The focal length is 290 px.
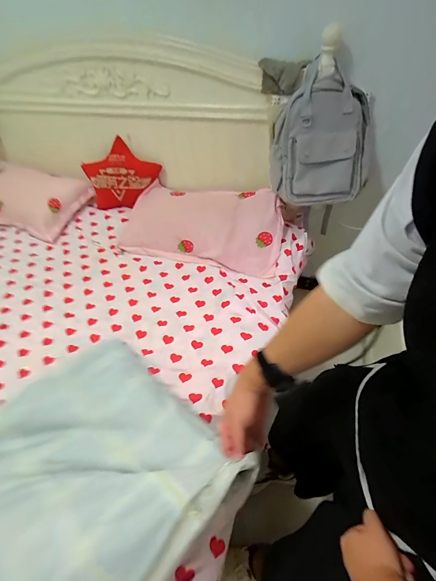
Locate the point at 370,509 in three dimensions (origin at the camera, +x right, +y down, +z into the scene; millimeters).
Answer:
(245, 351, 458)

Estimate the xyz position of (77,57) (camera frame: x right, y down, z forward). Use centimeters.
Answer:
(-61.7, -101.9, 125.0)

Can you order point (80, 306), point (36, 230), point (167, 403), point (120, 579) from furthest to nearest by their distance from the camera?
point (36, 230)
point (80, 306)
point (167, 403)
point (120, 579)

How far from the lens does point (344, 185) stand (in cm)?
109.3

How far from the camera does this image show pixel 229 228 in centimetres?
122.7

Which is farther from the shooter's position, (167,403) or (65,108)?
(65,108)

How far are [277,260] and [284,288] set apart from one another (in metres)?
0.12

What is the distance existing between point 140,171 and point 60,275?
0.65m

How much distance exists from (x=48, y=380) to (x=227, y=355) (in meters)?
0.51

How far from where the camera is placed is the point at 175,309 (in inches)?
41.40

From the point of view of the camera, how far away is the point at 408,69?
98.7 centimetres

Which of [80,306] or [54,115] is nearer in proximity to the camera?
[80,306]

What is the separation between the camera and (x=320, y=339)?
0.47m

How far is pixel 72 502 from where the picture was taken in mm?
572

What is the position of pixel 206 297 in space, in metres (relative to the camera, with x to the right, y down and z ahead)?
(-0.045, 0.028, 1.080)

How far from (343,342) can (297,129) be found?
87.5 centimetres

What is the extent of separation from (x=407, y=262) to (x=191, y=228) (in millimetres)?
1023

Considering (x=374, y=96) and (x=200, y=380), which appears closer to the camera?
(x=200, y=380)

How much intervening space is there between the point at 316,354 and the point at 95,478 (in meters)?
0.52

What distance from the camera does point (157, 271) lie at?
1212mm

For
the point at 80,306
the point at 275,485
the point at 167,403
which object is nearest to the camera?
the point at 167,403

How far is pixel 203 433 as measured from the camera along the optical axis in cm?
56.9

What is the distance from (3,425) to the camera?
2.447 feet
